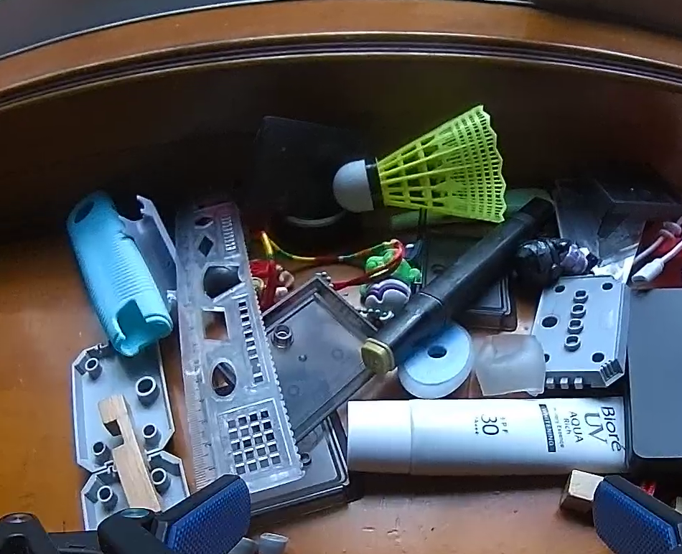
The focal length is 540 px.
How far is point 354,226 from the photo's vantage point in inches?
11.47

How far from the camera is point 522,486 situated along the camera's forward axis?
0.183m

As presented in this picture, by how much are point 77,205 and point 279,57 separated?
15.7 cm

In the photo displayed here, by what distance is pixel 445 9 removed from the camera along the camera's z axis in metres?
0.310

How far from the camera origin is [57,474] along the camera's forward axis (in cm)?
20.0

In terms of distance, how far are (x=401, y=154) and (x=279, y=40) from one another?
0.094 meters

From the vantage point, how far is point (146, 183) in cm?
31.9

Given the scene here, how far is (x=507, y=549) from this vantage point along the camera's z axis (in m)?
0.166

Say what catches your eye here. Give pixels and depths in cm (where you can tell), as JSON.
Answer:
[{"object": "blue roller", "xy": [118, 274], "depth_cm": 24.8}, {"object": "clear ruler", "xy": [229, 349]}, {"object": "white sunscreen tube", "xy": [483, 435], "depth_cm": 18.2}, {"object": "green shuttlecock", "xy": [440, 170], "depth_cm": 25.6}]

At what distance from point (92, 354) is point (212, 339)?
7.3 centimetres

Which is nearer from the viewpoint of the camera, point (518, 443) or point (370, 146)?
point (518, 443)

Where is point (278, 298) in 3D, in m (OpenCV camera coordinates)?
(-0.028, 0.009, 0.236)

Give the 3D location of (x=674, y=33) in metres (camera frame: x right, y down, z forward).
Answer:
(0.240, -0.198, 0.322)

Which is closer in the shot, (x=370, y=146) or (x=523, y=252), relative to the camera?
(x=523, y=252)

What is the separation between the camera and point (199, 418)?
7.18 inches

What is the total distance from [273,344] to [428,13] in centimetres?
22.1

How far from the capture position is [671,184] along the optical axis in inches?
11.04

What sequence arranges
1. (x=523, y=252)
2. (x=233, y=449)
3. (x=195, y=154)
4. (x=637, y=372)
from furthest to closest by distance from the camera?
(x=195, y=154), (x=523, y=252), (x=637, y=372), (x=233, y=449)
